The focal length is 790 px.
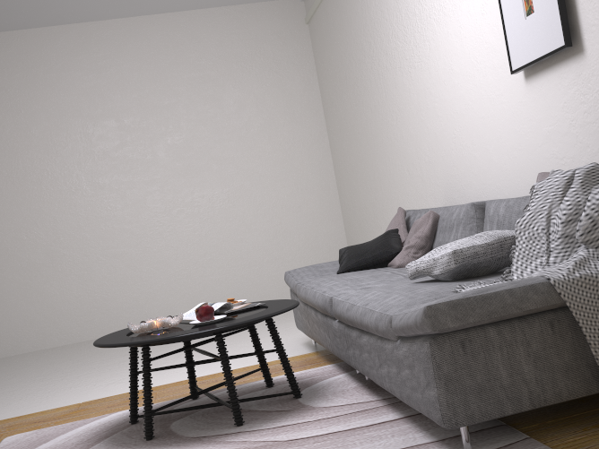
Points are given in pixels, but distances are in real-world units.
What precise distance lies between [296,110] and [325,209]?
1.11 metres

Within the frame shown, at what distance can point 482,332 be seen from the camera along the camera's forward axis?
2.41 m

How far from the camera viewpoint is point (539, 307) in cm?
239

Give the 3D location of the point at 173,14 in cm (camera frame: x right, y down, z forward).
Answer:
(-132, -220, 847)

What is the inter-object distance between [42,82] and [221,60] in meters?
1.82

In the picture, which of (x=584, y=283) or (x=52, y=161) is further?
(x=52, y=161)

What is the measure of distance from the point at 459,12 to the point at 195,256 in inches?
183

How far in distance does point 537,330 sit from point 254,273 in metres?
6.23

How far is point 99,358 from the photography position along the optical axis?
6.61 metres

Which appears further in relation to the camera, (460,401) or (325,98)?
(325,98)

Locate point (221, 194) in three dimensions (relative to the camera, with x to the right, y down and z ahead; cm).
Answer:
(-83, -31, 850)

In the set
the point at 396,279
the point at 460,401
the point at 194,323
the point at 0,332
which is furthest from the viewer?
the point at 0,332

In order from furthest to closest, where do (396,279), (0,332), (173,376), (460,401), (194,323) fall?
1. (0,332)
2. (173,376)
3. (396,279)
4. (194,323)
5. (460,401)

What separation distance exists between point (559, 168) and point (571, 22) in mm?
693

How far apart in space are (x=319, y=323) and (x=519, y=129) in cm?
147

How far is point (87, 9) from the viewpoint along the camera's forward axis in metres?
7.91

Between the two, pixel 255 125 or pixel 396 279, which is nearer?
pixel 396 279

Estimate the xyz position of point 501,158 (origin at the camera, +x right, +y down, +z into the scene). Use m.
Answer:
(1.12, -0.37, 4.35)

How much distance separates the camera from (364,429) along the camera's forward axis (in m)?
2.91

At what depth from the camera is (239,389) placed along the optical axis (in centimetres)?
411

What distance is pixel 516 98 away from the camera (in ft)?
13.3

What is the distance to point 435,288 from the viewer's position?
3.05 metres

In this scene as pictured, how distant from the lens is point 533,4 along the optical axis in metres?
3.57
